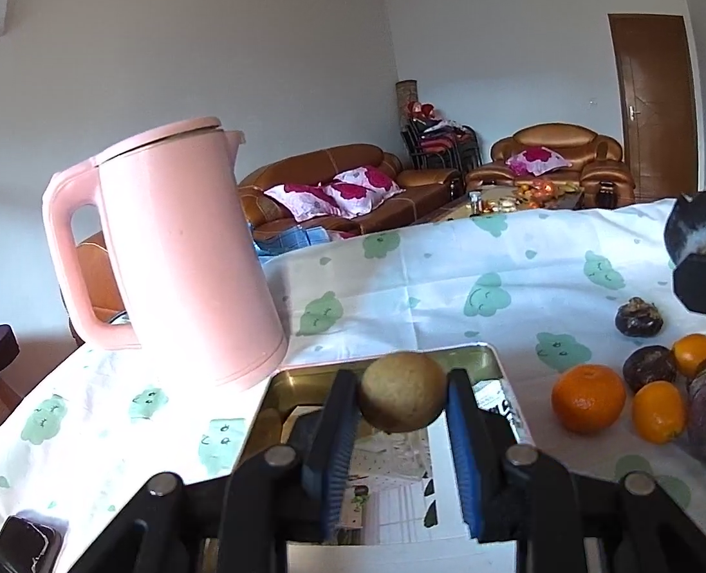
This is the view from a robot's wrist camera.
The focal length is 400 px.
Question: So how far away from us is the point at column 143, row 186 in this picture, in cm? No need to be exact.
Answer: About 26 centimeters from the camera.

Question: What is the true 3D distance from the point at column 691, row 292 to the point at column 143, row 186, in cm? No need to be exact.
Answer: Roughly 33 centimeters.

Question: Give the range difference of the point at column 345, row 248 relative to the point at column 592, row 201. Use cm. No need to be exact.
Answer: My estimate is -226 centimeters.

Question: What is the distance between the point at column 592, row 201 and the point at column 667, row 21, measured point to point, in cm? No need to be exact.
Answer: Around 246 centimeters, point to point.

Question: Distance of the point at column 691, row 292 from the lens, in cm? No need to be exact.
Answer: It's 8 centimeters away.

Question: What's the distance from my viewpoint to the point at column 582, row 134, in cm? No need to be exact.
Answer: 315 centimeters or so.

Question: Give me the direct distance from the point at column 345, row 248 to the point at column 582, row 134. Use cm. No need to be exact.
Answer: Straight line: 377 centimeters.

